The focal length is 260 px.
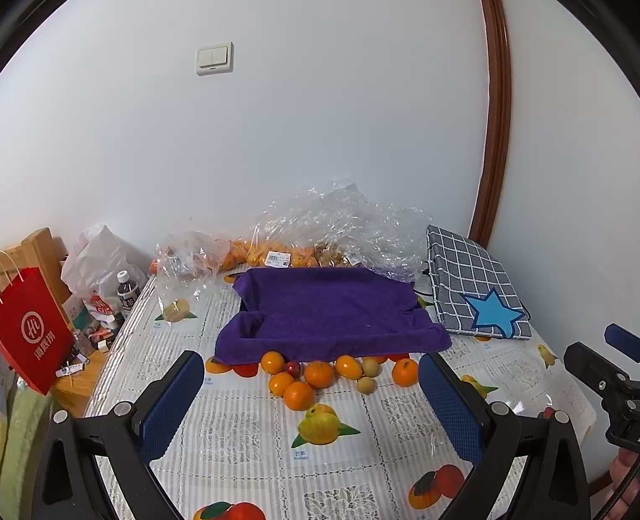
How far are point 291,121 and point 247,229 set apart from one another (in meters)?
0.308

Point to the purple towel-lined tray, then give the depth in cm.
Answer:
(328, 307), 49.3 cm

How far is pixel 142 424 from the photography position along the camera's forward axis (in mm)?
52

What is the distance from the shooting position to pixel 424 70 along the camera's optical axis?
0.528 meters

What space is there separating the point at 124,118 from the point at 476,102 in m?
1.001

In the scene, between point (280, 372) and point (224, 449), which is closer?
point (224, 449)

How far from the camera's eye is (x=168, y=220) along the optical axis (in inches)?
24.56

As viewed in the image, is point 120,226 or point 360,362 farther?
point 120,226

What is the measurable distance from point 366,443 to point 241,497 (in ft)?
0.547

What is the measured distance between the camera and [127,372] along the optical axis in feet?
0.999

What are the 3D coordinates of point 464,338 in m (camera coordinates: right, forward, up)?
(0.282, 0.429, -0.146)

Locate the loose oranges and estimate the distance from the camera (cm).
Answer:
[319, 373], 32.9 cm

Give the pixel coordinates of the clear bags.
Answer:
(333,227)

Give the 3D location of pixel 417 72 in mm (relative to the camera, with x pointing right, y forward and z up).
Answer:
(266, 530, 515)

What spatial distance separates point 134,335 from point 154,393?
1.413ft

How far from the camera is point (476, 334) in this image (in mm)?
425

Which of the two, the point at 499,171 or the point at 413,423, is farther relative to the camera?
the point at 499,171

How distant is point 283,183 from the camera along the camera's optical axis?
2.091 ft

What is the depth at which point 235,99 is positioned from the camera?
20.25 inches

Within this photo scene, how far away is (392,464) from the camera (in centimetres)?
23.2
